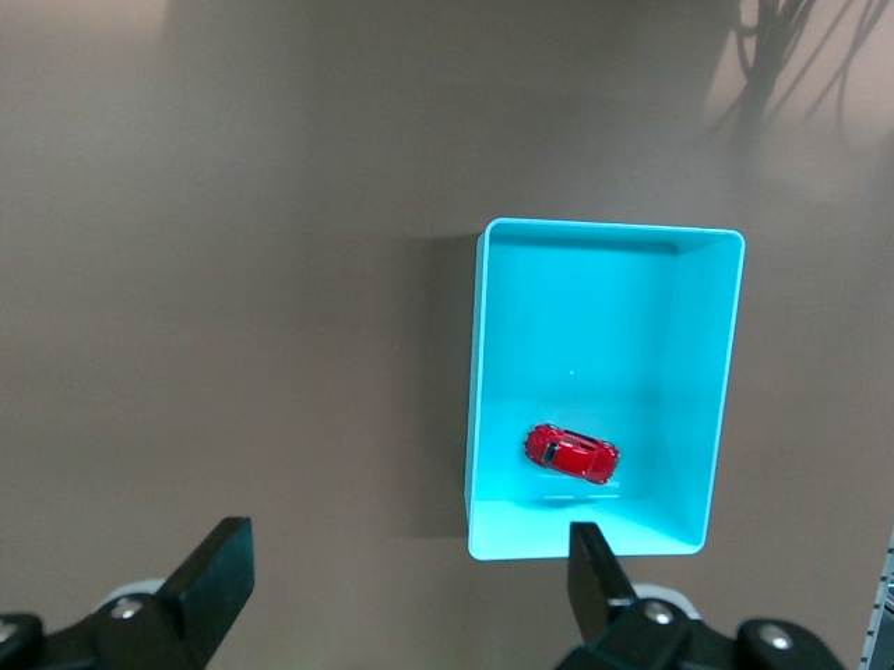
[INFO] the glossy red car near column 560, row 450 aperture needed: 4 centimetres
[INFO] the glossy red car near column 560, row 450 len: 9 centimetres
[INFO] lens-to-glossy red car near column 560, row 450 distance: 53 centimetres
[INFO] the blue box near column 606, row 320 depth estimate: 57 centimetres
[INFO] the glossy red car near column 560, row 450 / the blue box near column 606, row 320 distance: 15 centimetres
